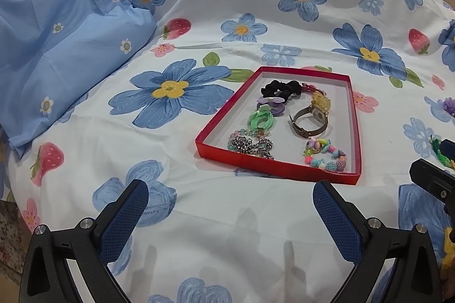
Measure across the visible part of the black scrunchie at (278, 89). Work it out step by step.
Actual span ≈ 8.1 cm
Opposite edges: (260, 91), (301, 91)
Apparent span = 301 − 260 = 41 px
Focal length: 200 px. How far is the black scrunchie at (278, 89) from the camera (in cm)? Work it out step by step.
Depth = focal length × actual span ÷ apparent span = 200 × 8.1 ÷ 41 = 39.5 cm
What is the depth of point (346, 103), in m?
0.331
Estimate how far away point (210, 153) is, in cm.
25.1
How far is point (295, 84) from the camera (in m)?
0.360
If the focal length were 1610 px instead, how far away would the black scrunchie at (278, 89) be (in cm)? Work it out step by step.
Depth = focal length × actual span ÷ apparent span = 1610 × 8.1 ÷ 41 = 318.1 cm
